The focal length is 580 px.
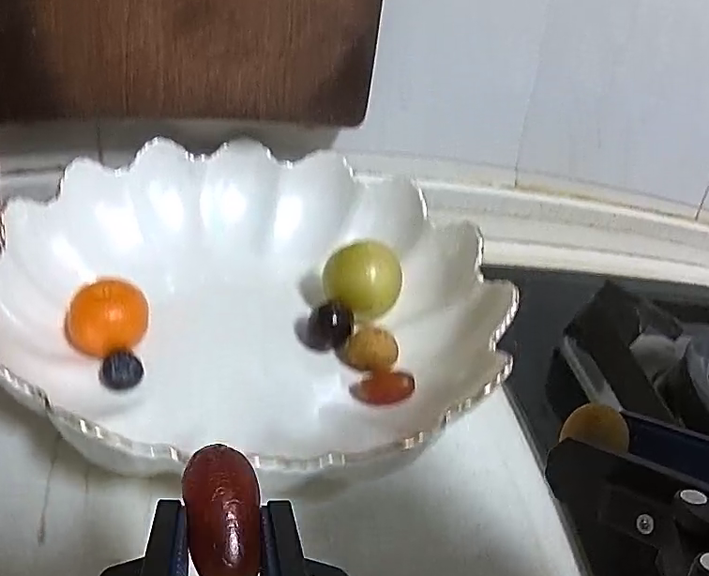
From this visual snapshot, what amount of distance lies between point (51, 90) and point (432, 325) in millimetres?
284

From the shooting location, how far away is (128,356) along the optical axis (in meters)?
0.274

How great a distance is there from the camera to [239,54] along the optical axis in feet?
1.135

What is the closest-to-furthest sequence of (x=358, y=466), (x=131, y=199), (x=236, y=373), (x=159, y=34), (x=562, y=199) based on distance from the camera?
1. (x=358, y=466)
2. (x=236, y=373)
3. (x=159, y=34)
4. (x=131, y=199)
5. (x=562, y=199)

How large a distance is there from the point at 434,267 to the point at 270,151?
0.155 metres

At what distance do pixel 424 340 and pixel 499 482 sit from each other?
0.302 ft

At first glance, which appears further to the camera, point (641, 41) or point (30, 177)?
point (641, 41)

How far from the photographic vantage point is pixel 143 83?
340 mm

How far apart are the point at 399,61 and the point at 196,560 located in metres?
0.381

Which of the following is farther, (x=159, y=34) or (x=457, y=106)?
(x=457, y=106)

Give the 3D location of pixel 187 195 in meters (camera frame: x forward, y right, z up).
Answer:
(0.385, -0.113, 0.066)

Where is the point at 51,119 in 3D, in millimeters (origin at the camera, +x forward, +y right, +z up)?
(337, -195, 120)

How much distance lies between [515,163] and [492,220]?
54mm

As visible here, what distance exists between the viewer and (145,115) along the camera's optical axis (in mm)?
354

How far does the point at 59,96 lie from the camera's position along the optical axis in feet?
1.081

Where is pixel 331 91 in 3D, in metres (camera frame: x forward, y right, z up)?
(0.373, -0.011, 0.132)

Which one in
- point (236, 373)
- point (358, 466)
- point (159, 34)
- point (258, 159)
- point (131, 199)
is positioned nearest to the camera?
point (358, 466)

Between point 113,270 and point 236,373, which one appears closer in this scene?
point 236,373

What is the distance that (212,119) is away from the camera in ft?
1.207

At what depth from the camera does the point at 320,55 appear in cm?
35.7

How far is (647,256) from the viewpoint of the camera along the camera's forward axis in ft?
1.802

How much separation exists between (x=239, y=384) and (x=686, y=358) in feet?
0.907

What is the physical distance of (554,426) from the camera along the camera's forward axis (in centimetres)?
32.2
